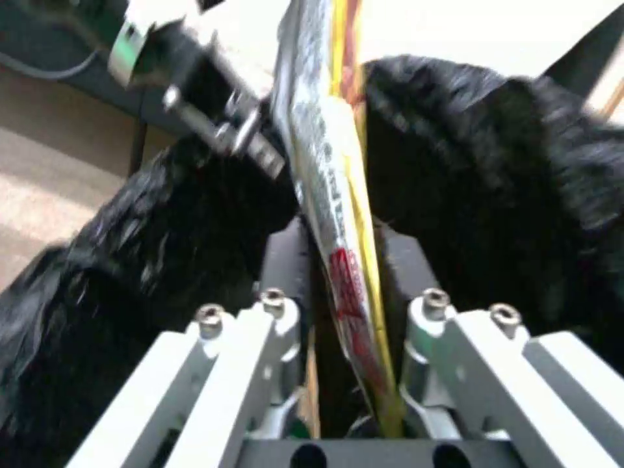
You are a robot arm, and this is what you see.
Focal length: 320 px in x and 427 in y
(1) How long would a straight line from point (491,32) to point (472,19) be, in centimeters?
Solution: ~6 cm
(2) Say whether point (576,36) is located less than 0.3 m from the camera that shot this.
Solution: no
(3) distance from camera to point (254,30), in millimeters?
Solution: ~612 mm
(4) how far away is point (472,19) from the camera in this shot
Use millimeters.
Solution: ~840 mm
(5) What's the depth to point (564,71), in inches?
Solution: ~32 in
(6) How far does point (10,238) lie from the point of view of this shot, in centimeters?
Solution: ~60 cm
